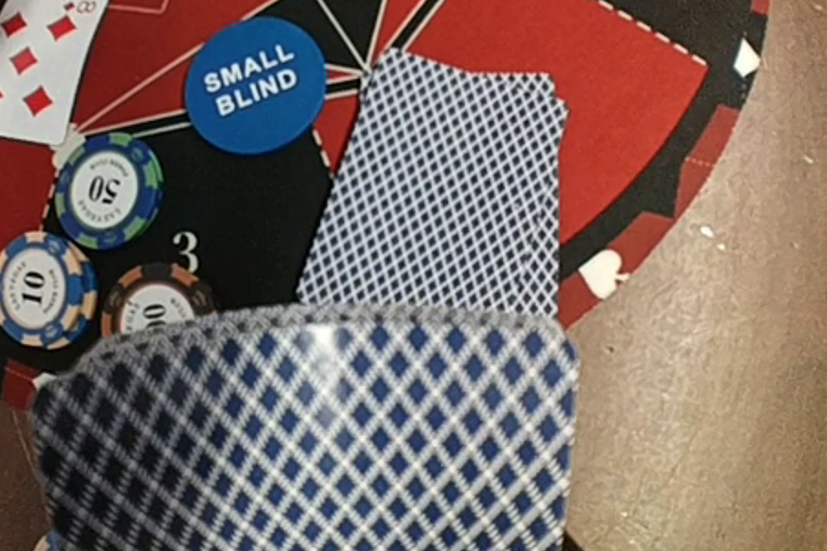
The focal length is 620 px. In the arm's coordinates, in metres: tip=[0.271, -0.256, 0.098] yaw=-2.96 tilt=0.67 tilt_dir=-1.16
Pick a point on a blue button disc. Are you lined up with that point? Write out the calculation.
Blue button disc: at (255, 88)
Spot straight below the gripper: (337, 519)
Gap right in the image ≈ -0.041 m
Gap up in the image ≈ 0.110 m
Image right, in the arm's axes = (cos(yaw), sin(yaw)) = (cos(-2.96), sin(-2.96)) = (-0.984, -0.181)
Image up, in the arm's axes = (-sin(yaw), cos(yaw)) = (0.181, -0.984)
Move = gap right * image right + gap up * image up = -0.041 * (-0.984, -0.181) + 0.110 * (0.181, -0.984) = (0.060, -0.101) m
Target = tip + move = (0.271, -0.256) + (0.060, -0.101) = (0.331, -0.357) m
Length of the move = sqrt(0.060^2 + (-0.101)^2) = 0.117 m
Lined up (within 0.02 m)? 0.117 >= 0.02, so no
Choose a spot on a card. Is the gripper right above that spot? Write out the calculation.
Card: at (19, 97)
Spot straight below the gripper: (337, 519)
Gap right in the image ≈ -0.140 m
Gap up in the image ≈ 0.117 m
Image right, in the arm's axes = (cos(yaw), sin(yaw)) = (cos(-2.96), sin(-2.96)) = (-0.984, -0.181)
Image up, in the arm's axes = (-sin(yaw), cos(yaw)) = (0.181, -0.984)
Move = gap right * image right + gap up * image up = -0.140 * (-0.984, -0.181) + 0.117 * (0.181, -0.984) = (0.159, -0.090) m
Target = tip + move = (0.271, -0.256) + (0.159, -0.090) = (0.430, -0.346) m
Length of the move = sqrt(0.159^2 + (-0.090)^2) = 0.183 m
Lined up (within 0.02 m)? 0.183 >= 0.02, so no
